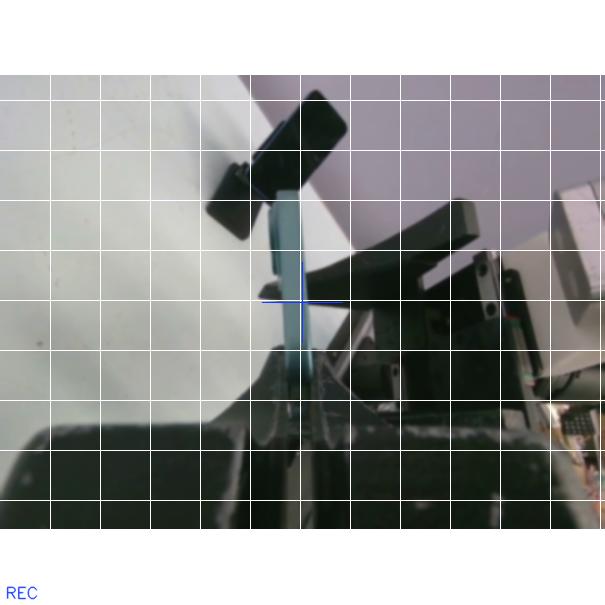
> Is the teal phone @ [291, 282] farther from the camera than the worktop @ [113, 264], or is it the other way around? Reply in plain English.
Comparing how far the teal phone @ [291, 282] and the worktop @ [113, 264] are from the camera, the farther is the worktop.
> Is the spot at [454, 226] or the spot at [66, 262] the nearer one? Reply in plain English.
Between the spot at [454, 226] and the spot at [66, 262], the one closer to the camera is the spot at [454, 226].
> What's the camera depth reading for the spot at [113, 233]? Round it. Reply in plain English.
The range from the camera to the spot at [113, 233] is 39 centimeters.
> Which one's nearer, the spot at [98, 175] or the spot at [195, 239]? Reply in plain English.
When the spot at [98, 175] and the spot at [195, 239] are compared by distance to the camera, the closer is the spot at [98, 175].
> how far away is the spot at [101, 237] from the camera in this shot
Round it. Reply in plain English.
The depth of the spot at [101, 237] is 38 centimeters.
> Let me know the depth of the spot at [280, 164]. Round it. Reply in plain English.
Measured from the camera, the spot at [280, 164] is 48 centimeters away.
